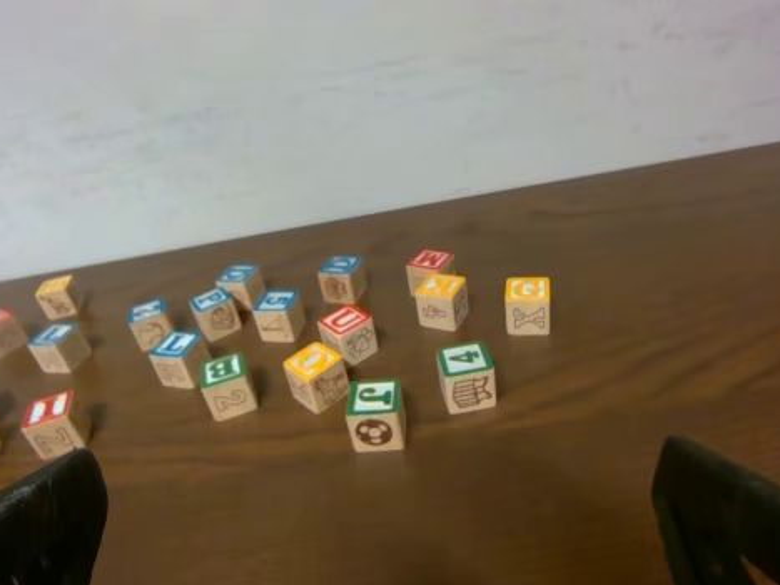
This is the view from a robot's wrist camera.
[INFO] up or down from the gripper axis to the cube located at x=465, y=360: down
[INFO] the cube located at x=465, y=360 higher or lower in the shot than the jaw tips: higher
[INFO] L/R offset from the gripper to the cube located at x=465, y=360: 0.057 m right
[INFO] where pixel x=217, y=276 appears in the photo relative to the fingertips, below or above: above
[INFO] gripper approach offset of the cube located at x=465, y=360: 0.214 m
